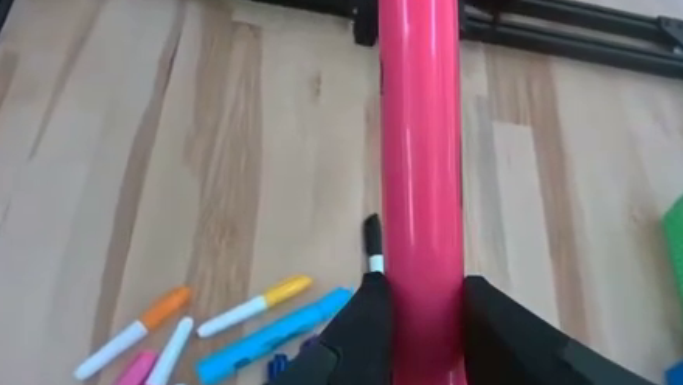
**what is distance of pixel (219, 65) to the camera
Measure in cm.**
about 47.4 cm

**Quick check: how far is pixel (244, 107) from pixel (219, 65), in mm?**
about 50 mm

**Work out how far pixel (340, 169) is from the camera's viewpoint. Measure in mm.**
about 447 mm

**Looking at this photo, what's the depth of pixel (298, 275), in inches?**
about 15.7 in

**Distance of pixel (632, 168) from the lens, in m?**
about 0.508 m

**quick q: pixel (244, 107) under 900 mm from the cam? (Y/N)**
Y

